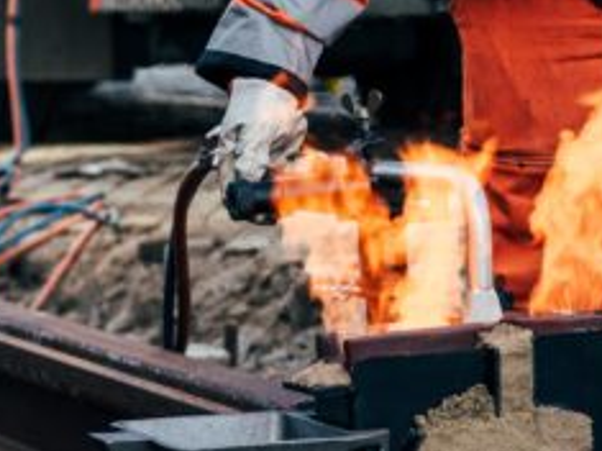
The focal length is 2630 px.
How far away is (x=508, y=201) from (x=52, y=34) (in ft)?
21.0

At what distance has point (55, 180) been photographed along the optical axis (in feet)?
30.3

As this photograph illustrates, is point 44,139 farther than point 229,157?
Yes

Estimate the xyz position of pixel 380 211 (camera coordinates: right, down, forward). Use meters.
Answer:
(0.11, -0.02, 3.72)

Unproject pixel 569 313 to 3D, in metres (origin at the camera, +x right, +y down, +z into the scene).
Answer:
(0.35, 0.11, 3.41)

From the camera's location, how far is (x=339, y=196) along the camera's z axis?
363cm

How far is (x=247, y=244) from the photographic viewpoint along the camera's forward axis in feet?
24.1

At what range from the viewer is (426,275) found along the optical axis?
3714mm

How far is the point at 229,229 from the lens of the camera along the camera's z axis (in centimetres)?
771

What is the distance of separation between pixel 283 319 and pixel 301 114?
3.33 metres

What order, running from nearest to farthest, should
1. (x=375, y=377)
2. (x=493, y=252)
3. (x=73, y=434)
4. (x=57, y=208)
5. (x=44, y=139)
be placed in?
(x=375, y=377), (x=493, y=252), (x=73, y=434), (x=57, y=208), (x=44, y=139)

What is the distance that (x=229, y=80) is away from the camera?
3480mm

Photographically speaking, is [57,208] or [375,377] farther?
[57,208]

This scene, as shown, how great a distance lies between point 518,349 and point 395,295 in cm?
55

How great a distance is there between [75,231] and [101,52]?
210 cm

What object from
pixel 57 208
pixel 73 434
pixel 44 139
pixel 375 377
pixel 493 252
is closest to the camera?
pixel 375 377

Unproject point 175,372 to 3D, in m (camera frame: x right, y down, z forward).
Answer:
(-0.21, 0.25, 4.48)

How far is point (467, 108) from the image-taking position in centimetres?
388

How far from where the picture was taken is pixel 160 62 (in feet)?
32.2

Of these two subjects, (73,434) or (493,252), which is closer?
(493,252)

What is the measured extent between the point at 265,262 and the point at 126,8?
214 centimetres

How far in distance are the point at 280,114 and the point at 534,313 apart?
0.45 meters

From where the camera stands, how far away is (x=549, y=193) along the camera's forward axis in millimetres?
3734
